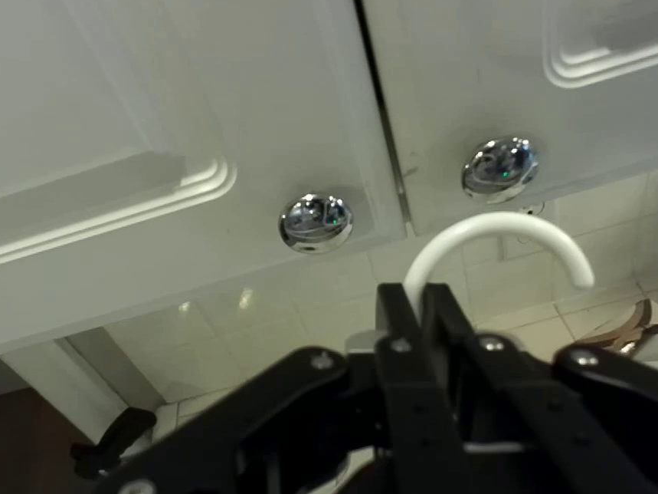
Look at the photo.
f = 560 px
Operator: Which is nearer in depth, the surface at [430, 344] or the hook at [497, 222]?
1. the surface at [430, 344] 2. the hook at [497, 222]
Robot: 1.
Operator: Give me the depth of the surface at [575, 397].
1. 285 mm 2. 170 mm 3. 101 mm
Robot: 3.
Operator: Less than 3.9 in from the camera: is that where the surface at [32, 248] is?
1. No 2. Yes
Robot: 1.
